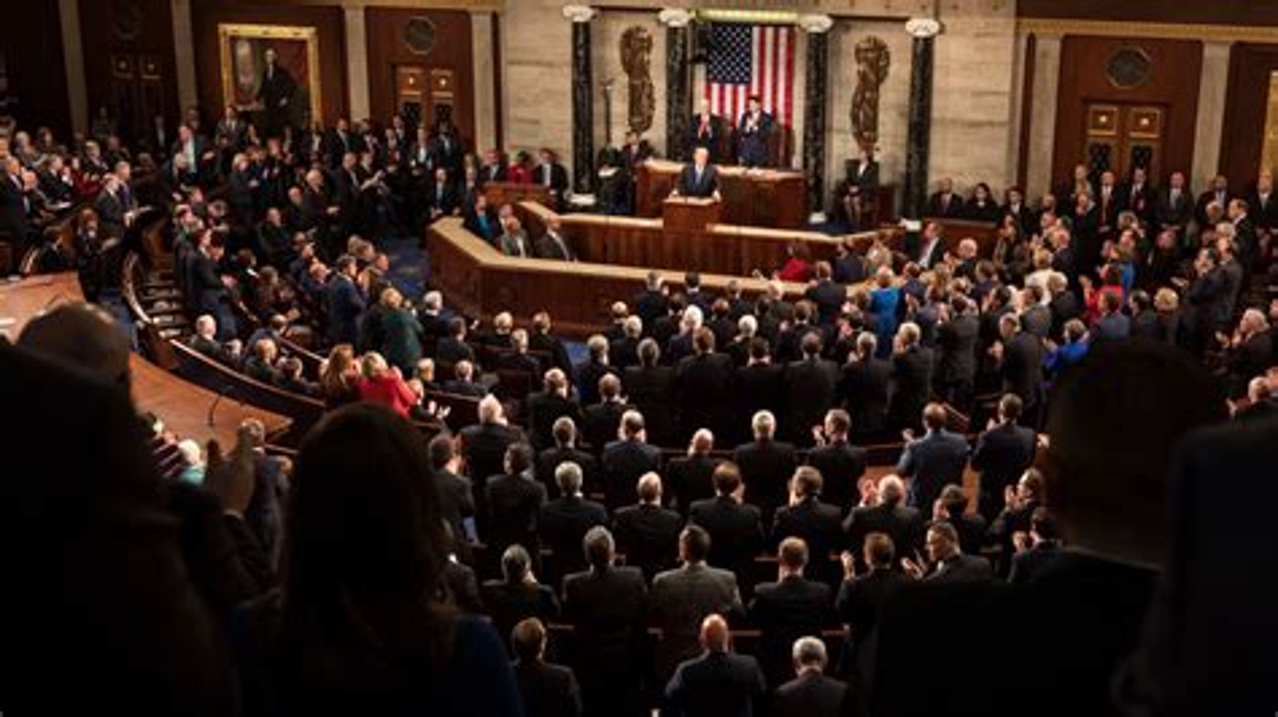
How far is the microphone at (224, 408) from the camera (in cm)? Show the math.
Edges: (224, 389), (224, 432)
Actual size across the view ≈ 34.1 cm
Size in pixels = 432 − 389 = 43 px
Focal length ≈ 1590 px
Distance from the camera = focal length × actual size ÷ size in pixels = 1590 × 34.1 ÷ 43 = 1260.9 cm
